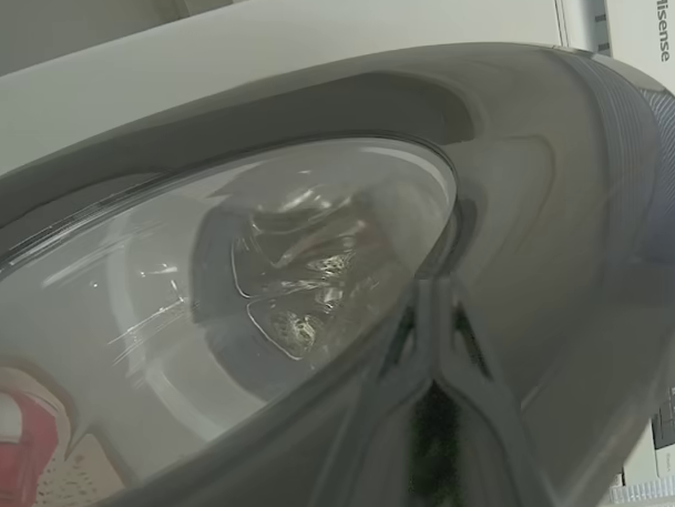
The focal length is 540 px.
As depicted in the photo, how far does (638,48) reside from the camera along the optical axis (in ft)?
1.36

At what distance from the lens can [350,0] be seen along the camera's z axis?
17.23 inches

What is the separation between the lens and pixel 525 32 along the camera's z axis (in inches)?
16.71

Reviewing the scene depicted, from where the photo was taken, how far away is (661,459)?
0.56 meters

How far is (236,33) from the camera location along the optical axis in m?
0.47

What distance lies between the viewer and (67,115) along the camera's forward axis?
521mm

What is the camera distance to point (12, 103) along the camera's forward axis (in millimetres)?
528

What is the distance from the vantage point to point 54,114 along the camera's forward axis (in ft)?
1.72
